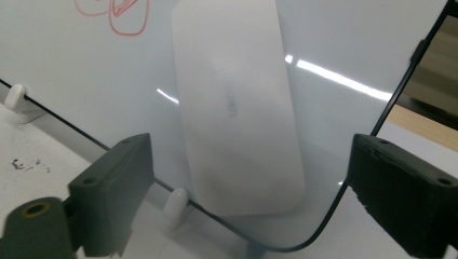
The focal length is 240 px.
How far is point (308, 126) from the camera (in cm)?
13.8
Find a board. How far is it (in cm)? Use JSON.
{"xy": [345, 42], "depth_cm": 13.5}
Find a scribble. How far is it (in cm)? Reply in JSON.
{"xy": [117, 13], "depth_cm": 17.5}
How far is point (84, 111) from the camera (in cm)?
17.9
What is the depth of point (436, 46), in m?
1.094
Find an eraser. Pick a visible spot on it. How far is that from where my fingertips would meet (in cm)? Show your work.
Where the fingertips would meet: at (247, 147), depth ≈ 11.2 cm
Eraser: at (238, 108), depth ≈ 14.2 cm
Forward = object depth - fingertip depth = 14.2 - 11.2 = 3.0 cm
Right of the fingertips ≈ -0.3 cm
Down from the fingertips ≈ -2.1 cm
Straight-line distance = √(forward² + right² + down²) = √(3.0² + (-0.3)² + (-2.1)²) = 3.7 cm
